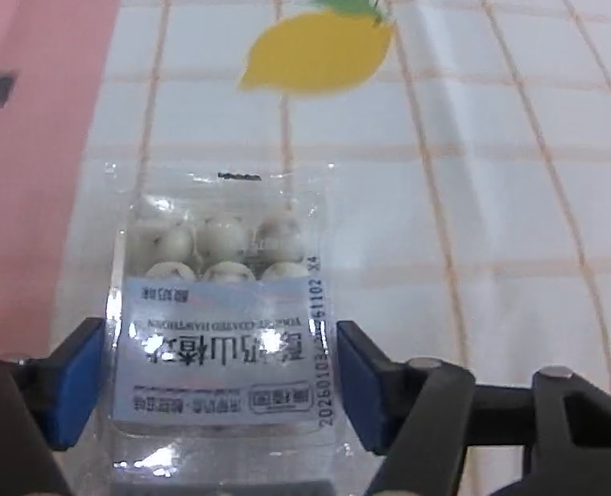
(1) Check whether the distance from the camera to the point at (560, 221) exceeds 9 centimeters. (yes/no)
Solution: Yes
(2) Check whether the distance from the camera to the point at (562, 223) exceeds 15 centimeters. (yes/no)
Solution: Yes
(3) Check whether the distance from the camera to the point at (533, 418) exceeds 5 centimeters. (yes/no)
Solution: Yes
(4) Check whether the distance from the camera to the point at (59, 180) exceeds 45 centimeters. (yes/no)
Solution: No
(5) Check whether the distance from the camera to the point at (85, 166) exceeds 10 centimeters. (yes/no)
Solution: Yes
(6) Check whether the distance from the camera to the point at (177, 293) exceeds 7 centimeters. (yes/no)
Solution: Yes
